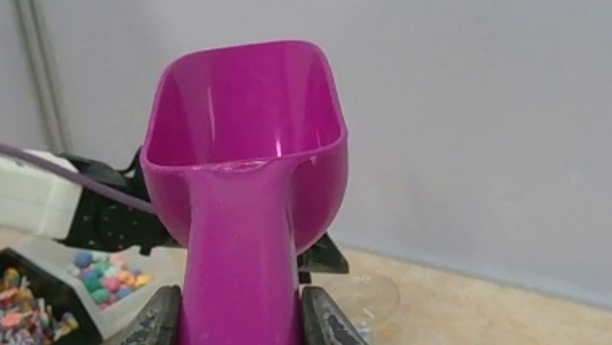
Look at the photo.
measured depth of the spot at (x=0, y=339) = 71.7 centimetres
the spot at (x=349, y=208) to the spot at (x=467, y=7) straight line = 30.4 centimetres
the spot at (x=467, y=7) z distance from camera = 75.3 centimetres
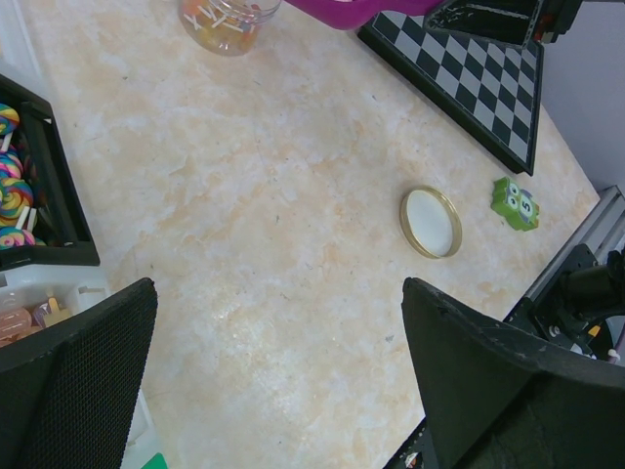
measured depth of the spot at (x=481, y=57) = 63.6 centimetres
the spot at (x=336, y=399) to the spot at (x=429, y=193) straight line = 26.4 centimetres
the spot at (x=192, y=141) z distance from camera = 36.2 centimetres
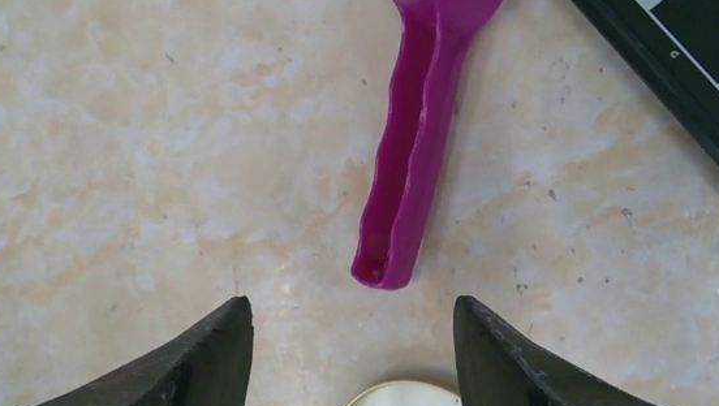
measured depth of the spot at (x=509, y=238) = 23.9 centimetres
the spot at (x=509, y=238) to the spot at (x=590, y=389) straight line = 15.7 centimetres
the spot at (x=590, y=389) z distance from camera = 8.6 centimetres
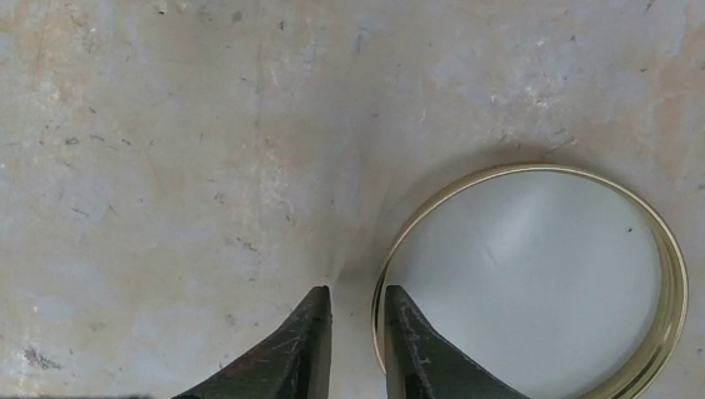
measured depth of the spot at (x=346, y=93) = 13.9 centimetres
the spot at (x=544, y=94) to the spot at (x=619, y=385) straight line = 9.2 centimetres
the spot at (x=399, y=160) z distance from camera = 14.4 centimetres
